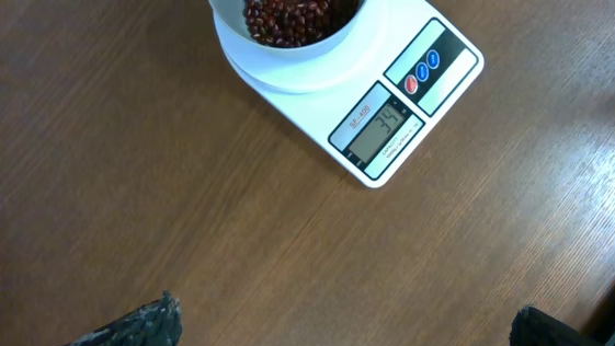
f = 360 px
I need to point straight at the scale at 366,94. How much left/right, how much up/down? 1.3 cm to the right and 1.8 cm up.
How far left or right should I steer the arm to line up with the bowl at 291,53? 4.2 cm to the left.
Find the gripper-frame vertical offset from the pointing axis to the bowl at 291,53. 5.4 cm up.
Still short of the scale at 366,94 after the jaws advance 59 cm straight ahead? No.
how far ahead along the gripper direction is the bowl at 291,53 19.7 cm.
